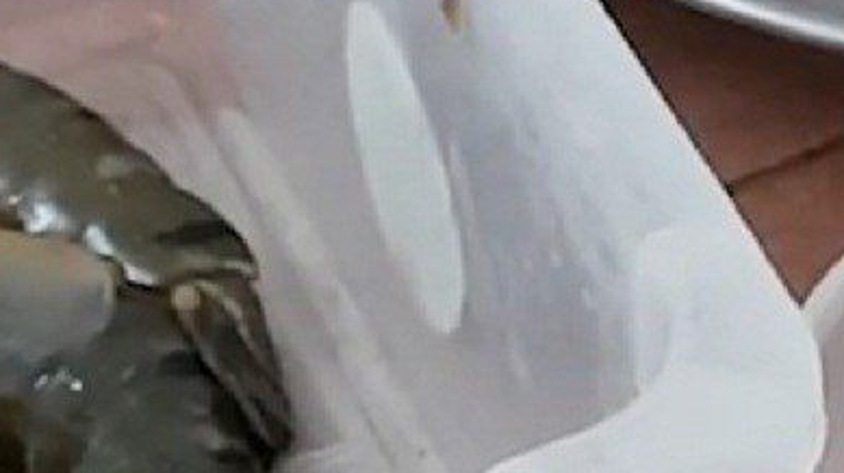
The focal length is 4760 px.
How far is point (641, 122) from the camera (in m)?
0.594
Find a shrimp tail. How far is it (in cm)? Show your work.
Pixel: (237, 352)
Opposite edges: (198, 276), (285, 448)
Apparent size = sqrt((285 - 198)^2 + (448 - 276)^2) = 193 px
Physical size ≈ 2.9 cm
Depth = focal length * physical size / apparent size = 4760 * 2.9 / 193 = 71.5 cm
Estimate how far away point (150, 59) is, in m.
0.775
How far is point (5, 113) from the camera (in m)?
0.733
